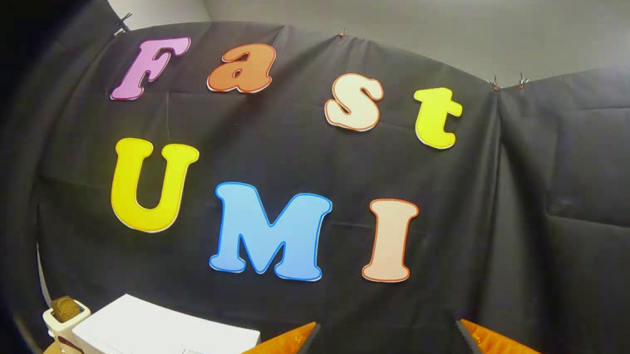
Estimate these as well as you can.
The depth of the spot at x=239, y=213 is 67.0 centimeters.
From the lens, the spot at x=320, y=292 is about 65.9 centimeters away.
The camera sees the spot at x=297, y=240 at a depth of 67.5 centimeters.
Measured from the camera, the closer of the spot at x=568, y=111 and the spot at x=568, y=224 is the spot at x=568, y=224.
